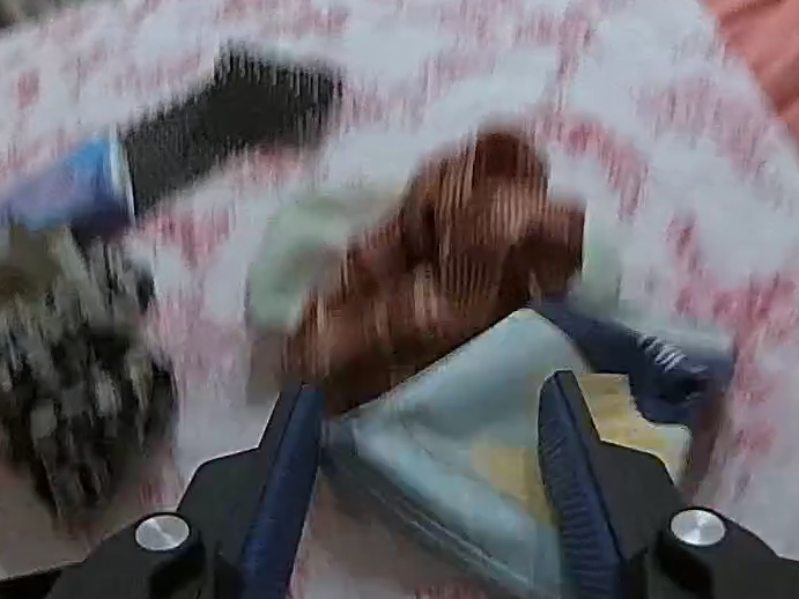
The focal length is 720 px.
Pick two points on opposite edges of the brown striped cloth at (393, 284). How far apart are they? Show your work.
Actual span: about 8.0 cm
Opposite edges: (286, 347), (548, 195)
Span in the image = sqrt((548 - 286)^2 + (347 - 195)^2) = 303 px
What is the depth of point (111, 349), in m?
0.189
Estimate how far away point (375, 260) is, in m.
0.189
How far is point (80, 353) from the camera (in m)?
0.183
